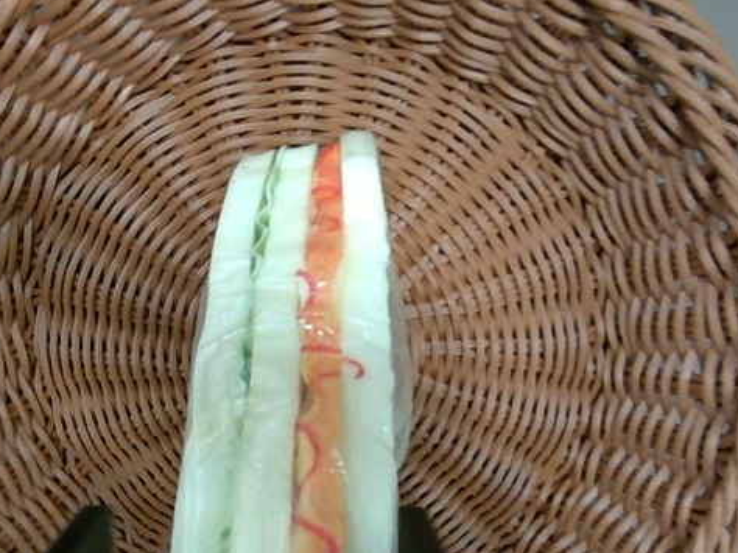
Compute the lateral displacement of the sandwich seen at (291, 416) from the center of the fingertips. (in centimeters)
right: 0.9

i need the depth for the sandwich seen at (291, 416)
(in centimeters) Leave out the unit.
13.6

